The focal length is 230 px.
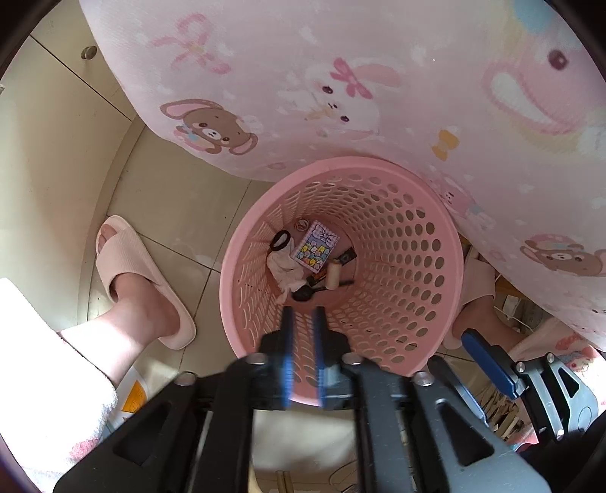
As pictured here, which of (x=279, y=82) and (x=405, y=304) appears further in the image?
(x=405, y=304)

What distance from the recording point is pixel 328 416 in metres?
0.444

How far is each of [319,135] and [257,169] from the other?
10.4 cm

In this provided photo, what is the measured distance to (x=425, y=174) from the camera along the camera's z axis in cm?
16.4

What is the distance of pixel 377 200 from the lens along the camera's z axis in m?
0.262

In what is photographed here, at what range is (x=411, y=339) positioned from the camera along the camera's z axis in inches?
9.72

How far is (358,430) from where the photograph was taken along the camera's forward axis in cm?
5.1

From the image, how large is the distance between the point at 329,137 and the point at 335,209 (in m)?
0.187

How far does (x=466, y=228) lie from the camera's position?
191 millimetres

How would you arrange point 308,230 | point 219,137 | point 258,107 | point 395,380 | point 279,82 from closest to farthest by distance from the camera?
point 395,380 → point 279,82 → point 258,107 → point 219,137 → point 308,230

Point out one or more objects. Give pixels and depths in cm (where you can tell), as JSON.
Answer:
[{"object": "cream thread spool", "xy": [334, 275]}, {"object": "pink perforated basket", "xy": [401, 242], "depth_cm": 29.2}, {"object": "pink slipper", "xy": [128, 265], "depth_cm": 29.4}, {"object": "black hair tie", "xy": [280, 241]}, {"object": "pastel sticker card", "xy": [316, 252], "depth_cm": 38.3}]

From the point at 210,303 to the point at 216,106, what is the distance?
1.134 feet

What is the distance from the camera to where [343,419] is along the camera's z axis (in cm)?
45.0

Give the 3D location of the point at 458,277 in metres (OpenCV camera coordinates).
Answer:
(0.172, 0.027, 0.212)

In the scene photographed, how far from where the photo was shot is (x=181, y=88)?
93mm

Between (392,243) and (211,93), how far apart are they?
0.939 ft

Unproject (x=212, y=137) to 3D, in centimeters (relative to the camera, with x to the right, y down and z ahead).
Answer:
(-7.0, -9.1, 15.7)

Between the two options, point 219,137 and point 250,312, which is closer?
point 219,137
